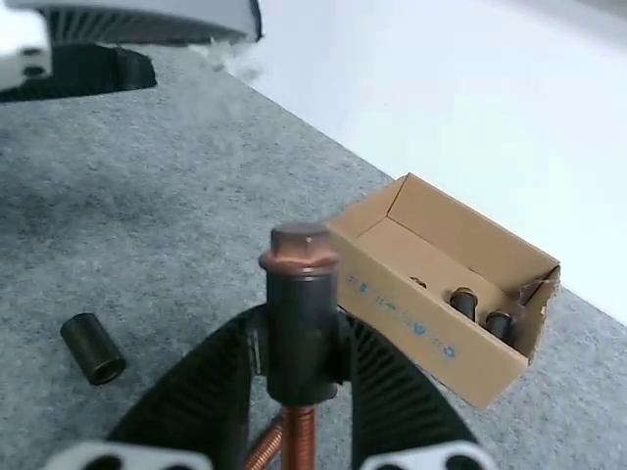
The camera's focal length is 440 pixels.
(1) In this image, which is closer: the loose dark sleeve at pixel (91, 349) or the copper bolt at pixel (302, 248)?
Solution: The copper bolt
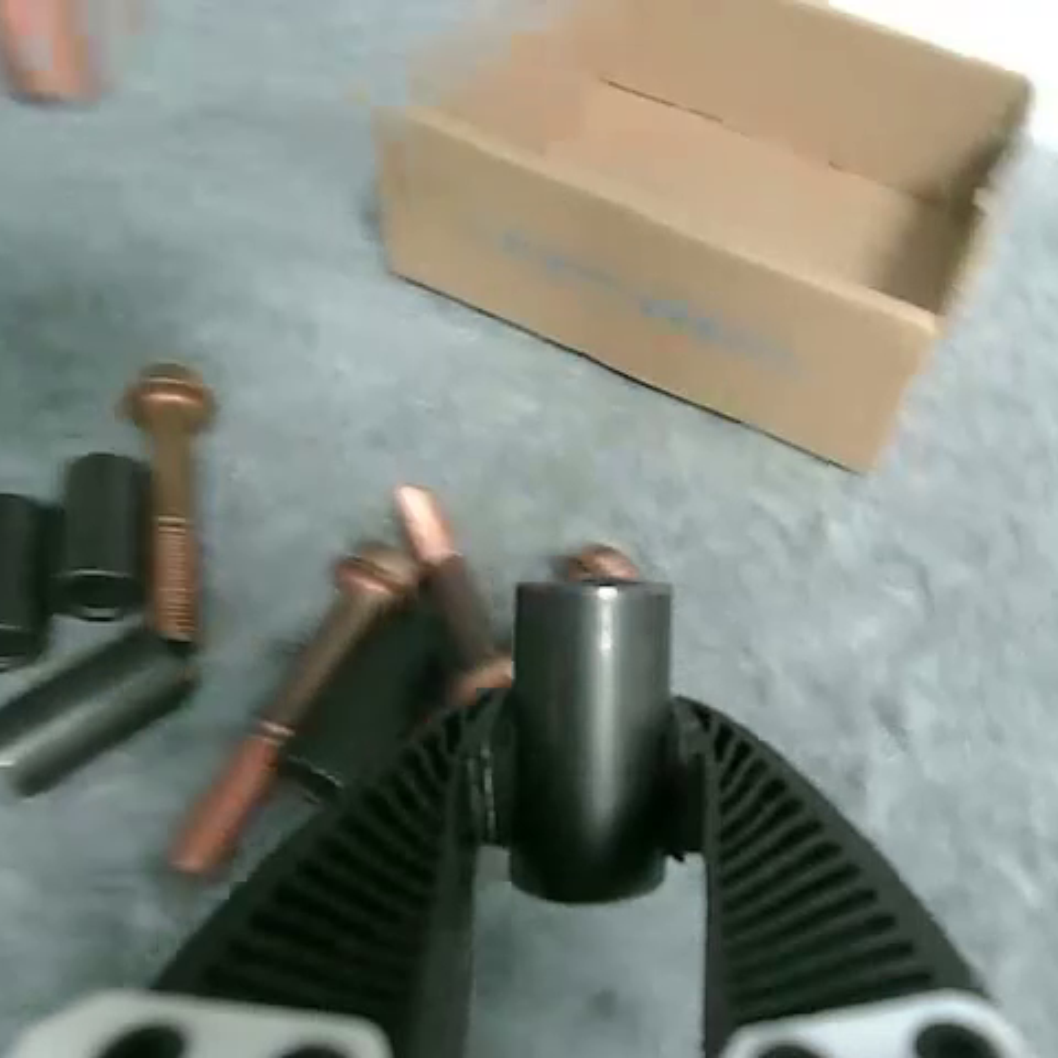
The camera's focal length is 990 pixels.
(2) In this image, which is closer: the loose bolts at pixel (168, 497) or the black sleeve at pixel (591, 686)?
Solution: The black sleeve
